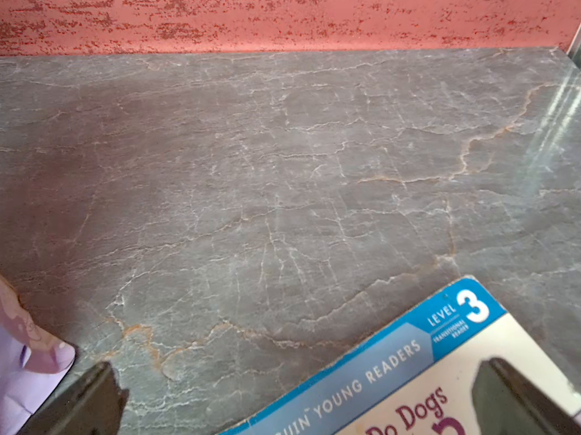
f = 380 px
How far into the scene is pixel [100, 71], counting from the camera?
38.4 cm
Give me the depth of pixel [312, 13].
39.6 cm
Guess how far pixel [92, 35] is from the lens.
42.8 cm
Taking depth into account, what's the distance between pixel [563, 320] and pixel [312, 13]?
34.6 cm
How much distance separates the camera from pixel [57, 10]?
40.7 cm
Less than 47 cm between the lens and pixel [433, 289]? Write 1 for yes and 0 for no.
1
